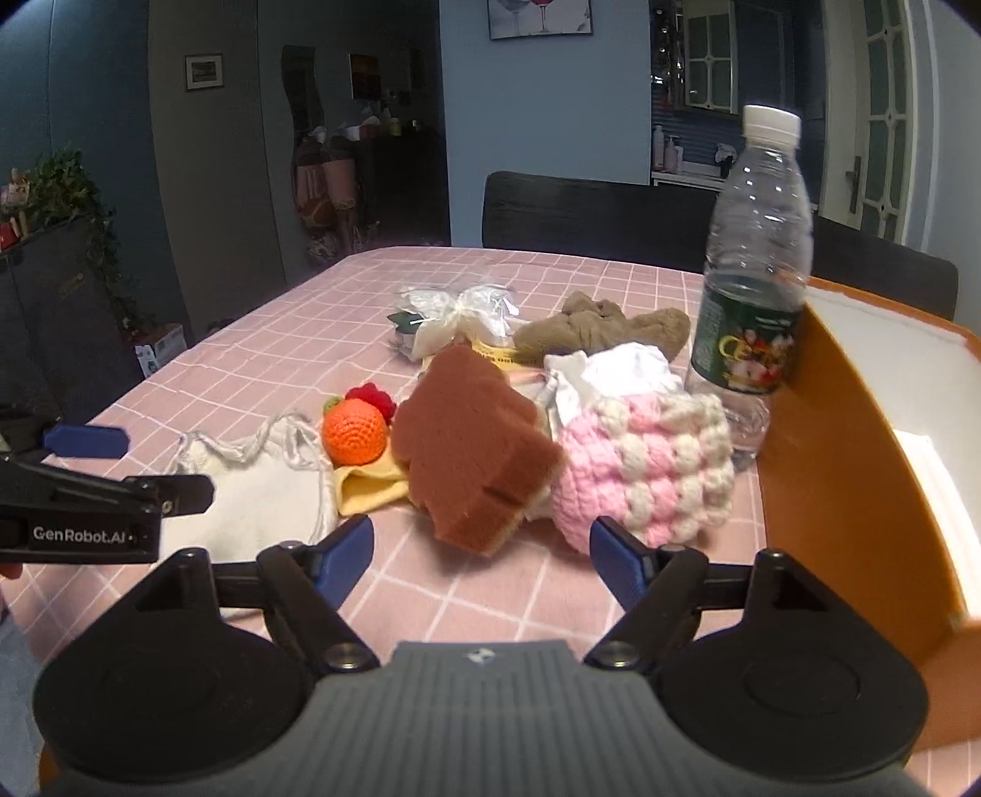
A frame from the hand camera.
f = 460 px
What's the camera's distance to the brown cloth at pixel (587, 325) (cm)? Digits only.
30.1
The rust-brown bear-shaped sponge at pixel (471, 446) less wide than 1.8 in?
No.
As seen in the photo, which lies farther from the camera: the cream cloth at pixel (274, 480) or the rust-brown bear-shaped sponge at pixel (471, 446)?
cream cloth
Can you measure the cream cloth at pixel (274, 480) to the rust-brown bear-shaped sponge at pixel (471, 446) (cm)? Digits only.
13.8
